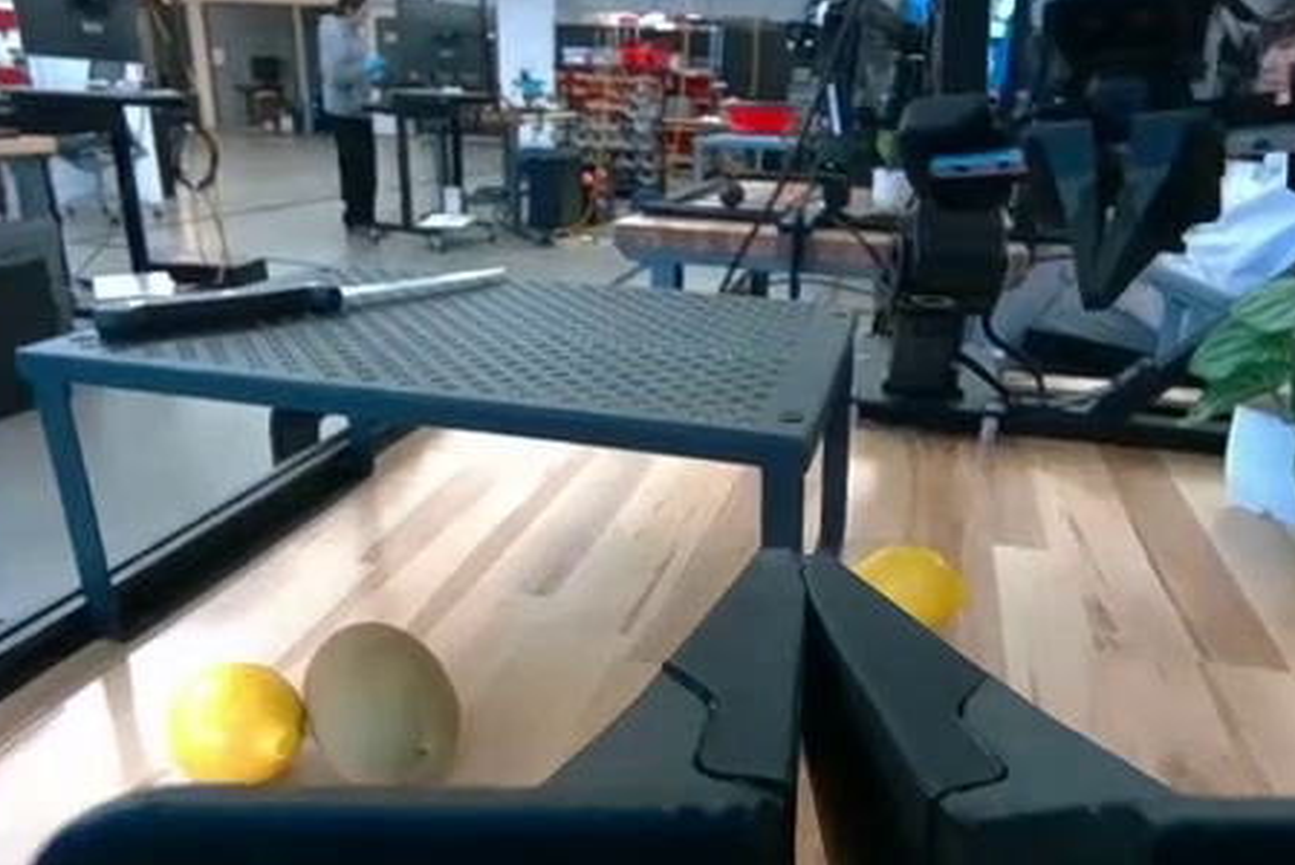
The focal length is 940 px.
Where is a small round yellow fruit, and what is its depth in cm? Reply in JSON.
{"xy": [232, 724], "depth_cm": 36.0}
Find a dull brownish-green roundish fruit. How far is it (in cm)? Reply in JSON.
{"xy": [380, 707], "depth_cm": 37.0}
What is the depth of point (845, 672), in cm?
7.9
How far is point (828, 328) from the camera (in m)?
0.50
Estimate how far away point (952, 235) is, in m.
0.72
